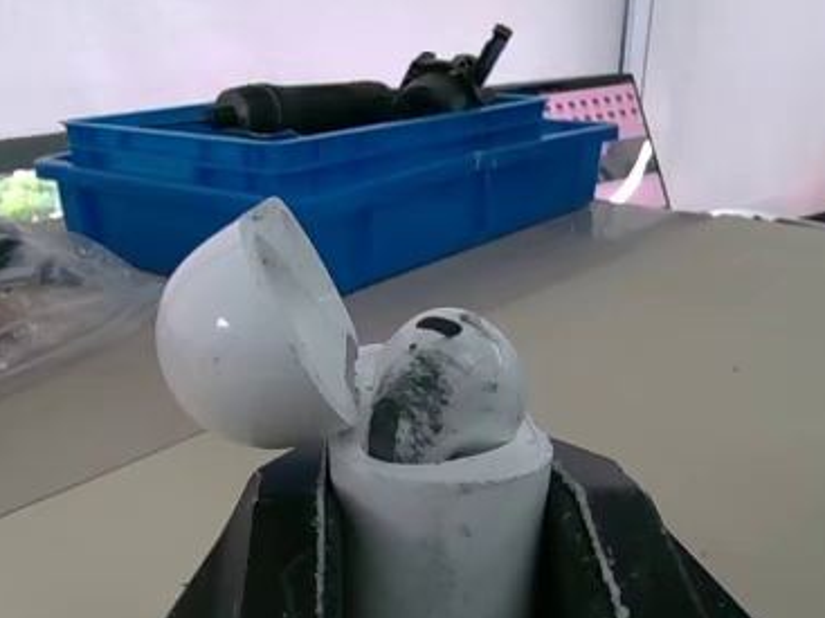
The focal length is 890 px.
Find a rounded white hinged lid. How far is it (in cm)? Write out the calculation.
Pixel: (252, 322)
Opposite edges: (202, 246), (311, 442)
Size in the image = sqrt((311 - 202)**2 + (442 - 246)**2) = 224 px
True size ~ 1.9 cm
Distance = focal length * true size / size in the image = 890 * 1.9 / 224 = 7.5 cm
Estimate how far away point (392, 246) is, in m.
0.498
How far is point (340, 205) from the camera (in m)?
0.447
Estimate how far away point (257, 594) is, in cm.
6.7
